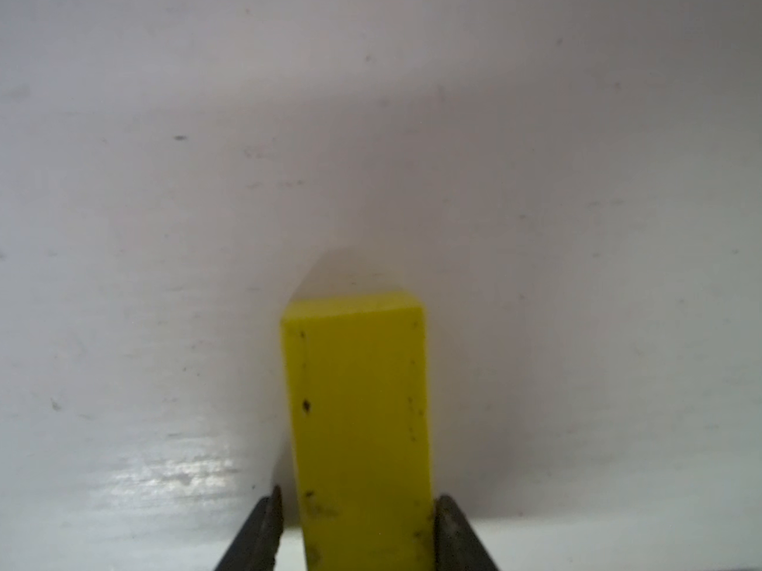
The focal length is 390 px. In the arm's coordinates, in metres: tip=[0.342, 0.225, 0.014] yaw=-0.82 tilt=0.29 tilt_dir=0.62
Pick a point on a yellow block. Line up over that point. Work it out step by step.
Yellow block: pixel (353, 341)
Going straight down, the gripper lands at: (347, 518)
Error right in the picture ≈ 0.001 m
Error up in the picture ≈ 0.045 m
Picture right, in the arm's axes = (cos(yaw), sin(yaw)) = (cos(-0.82), sin(-0.82)) = (0.682, -0.731)
Picture up, in the arm's axes = (-sin(yaw), cos(yaw)) = (0.731, 0.682)
Move = error right · picture right + error up · picture up = 0.001 · (0.682, -0.731) + 0.045 · (0.731, 0.682) = (0.034, 0.030) m
Goal = tip + move = (0.342, 0.225) + (0.034, 0.030) = (0.376, 0.255) m
Length of the move = √(0.034² + 0.030²) = 0.045 m
Lined up before the move (within 0.02 m)? 0.045 ≥ 0.02, so no
